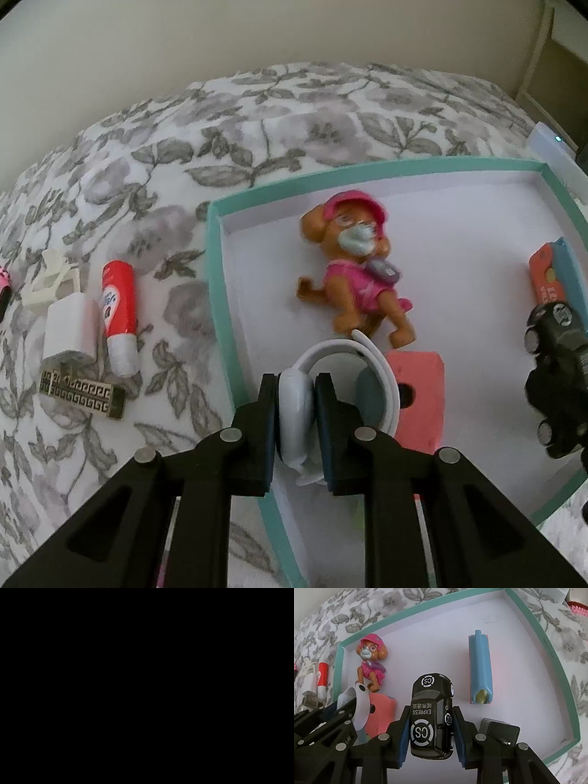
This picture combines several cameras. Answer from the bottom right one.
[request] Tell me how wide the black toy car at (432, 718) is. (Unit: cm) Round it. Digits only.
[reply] 3
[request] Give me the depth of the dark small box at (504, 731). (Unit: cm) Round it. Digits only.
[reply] 9
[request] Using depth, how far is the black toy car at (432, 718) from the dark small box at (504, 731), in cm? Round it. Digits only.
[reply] 5
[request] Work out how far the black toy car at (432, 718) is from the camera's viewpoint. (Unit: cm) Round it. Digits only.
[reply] 9
